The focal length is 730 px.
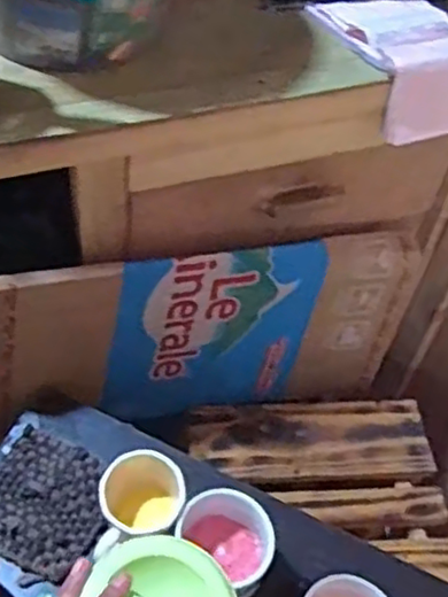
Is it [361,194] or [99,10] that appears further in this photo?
[361,194]

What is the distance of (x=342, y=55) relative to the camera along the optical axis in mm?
757

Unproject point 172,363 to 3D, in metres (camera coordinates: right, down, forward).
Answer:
(-0.062, 0.077, 0.885)

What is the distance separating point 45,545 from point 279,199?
1.423 feet

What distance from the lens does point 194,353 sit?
2.904 feet

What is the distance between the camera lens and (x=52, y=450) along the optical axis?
76.2cm

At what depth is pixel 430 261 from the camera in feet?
3.325

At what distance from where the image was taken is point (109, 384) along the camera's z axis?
0.871 metres

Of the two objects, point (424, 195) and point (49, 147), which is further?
point (424, 195)

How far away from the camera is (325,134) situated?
769mm

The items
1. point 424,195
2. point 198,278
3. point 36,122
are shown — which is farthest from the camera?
point 424,195

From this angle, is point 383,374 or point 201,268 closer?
point 201,268

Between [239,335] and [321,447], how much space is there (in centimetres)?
17.6

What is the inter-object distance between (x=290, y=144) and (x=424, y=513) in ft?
1.510

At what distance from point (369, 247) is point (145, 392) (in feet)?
1.059

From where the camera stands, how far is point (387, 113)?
0.761m

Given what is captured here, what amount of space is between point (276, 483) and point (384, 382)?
11.44 inches

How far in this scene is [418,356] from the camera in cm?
110.1

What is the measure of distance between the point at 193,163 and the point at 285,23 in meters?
0.207

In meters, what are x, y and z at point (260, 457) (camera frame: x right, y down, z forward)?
(0.043, 0.191, 0.909)

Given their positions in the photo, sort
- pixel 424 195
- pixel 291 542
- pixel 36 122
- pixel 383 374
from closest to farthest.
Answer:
pixel 36 122, pixel 291 542, pixel 424 195, pixel 383 374

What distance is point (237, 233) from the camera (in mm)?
836

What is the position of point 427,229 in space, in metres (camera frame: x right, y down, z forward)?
(0.271, -0.094, 0.985)
